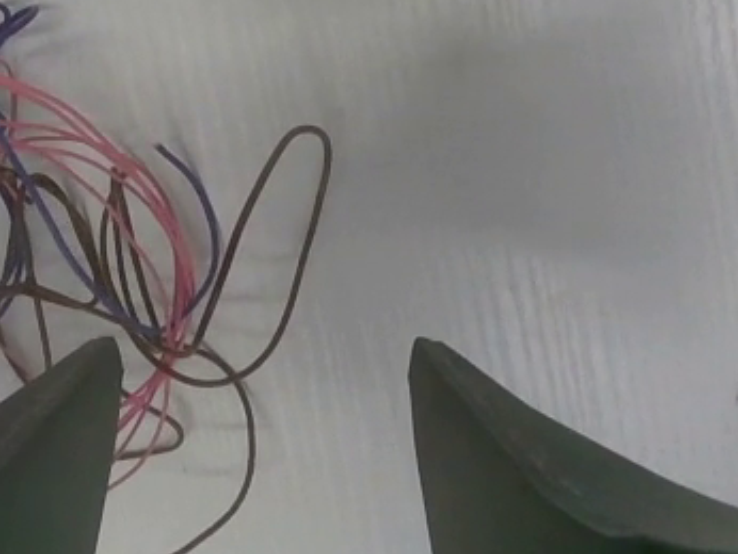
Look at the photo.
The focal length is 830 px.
which of the surface at x=713, y=177 and the surface at x=131, y=442 does the camera see from farther away
The surface at x=131, y=442 is more distant.

how about the surface at x=20, y=33, is it farther than 3.9in from the camera
Reply YES or NO.
YES

Depth of the surface at x=474, y=506 from the viewer in inches?
Roughly 4.2in.

